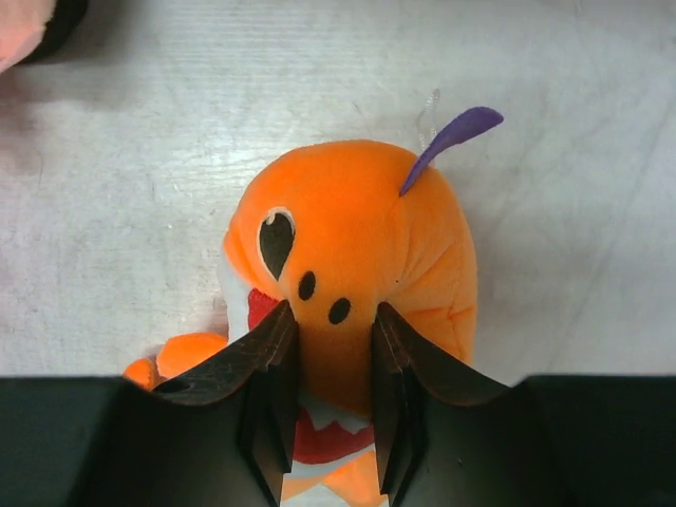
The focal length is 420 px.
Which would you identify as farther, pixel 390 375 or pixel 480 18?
pixel 480 18

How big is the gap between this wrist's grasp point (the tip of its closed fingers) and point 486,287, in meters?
0.104

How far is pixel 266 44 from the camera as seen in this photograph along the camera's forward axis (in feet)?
0.697

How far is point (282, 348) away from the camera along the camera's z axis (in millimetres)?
96

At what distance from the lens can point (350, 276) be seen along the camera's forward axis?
12.1 cm

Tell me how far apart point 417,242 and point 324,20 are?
0.141 metres

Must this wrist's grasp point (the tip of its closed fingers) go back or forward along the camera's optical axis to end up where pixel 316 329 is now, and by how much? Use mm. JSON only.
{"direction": "back", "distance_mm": 29}

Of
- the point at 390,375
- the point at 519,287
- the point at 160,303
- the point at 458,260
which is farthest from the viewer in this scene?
the point at 160,303

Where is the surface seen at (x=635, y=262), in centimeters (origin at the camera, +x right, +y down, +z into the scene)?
(15.0, 0.5, 20.6)

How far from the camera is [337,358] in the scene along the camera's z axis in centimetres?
12.2

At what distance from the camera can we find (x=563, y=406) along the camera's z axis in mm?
32

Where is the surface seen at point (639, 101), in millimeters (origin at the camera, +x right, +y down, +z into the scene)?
(146, -72, 198)

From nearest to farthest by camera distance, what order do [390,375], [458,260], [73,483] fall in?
1. [73,483]
2. [390,375]
3. [458,260]

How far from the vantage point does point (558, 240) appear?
209mm

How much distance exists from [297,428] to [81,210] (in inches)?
7.37

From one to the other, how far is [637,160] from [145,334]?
275 mm

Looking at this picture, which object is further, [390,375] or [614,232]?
[614,232]

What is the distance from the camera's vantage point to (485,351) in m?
0.218

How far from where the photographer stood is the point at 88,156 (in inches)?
9.01

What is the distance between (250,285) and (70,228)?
15.2cm

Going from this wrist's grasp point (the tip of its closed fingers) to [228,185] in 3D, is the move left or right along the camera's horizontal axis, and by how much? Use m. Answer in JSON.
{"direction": "left", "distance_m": 0.054}

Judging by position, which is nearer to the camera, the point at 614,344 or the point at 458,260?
the point at 458,260

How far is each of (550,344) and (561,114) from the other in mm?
116

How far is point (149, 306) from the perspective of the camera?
0.235 metres

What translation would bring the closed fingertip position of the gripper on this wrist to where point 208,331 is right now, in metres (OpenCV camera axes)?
(-0.068, 0.026, 0.084)

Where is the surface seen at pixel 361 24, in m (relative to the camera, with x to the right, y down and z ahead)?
(0.013, -0.114, 0.207)

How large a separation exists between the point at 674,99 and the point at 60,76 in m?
0.315
